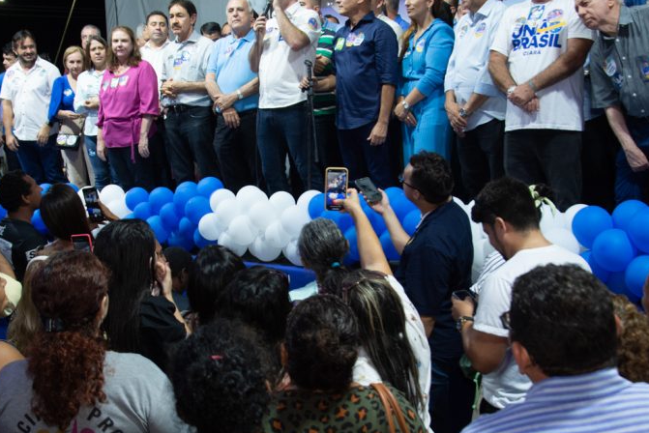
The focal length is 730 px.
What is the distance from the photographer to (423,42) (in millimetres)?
4552

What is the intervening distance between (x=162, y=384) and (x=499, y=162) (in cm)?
300

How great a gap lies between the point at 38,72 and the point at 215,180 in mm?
2724

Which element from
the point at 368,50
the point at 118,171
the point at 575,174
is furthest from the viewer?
the point at 118,171

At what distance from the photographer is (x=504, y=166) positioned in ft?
13.1

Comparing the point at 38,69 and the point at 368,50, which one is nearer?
the point at 368,50

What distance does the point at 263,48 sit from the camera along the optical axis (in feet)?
16.3

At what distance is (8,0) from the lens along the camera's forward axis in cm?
1322

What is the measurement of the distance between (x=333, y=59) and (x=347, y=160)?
2.21 ft

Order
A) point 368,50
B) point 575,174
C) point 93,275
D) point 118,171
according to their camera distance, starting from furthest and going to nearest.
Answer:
point 118,171 > point 368,50 > point 575,174 > point 93,275

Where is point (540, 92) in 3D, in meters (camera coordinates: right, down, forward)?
(1.09, -0.63, 3.73)

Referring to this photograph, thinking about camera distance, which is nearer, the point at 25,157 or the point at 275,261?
the point at 275,261

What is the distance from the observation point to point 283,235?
4.24 metres

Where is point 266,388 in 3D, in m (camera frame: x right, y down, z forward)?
(-0.11, 0.33, 1.42)

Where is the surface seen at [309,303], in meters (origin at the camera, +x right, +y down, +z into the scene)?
(-0.03, 0.20, 1.69)

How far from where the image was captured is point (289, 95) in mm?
4746

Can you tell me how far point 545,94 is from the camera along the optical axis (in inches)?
147

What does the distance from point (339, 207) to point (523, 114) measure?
1.13 metres

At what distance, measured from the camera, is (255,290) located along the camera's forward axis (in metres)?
2.03

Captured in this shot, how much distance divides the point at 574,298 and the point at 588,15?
264 cm

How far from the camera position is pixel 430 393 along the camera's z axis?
259cm

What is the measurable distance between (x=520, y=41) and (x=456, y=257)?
1.69 metres

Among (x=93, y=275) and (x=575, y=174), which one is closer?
(x=93, y=275)
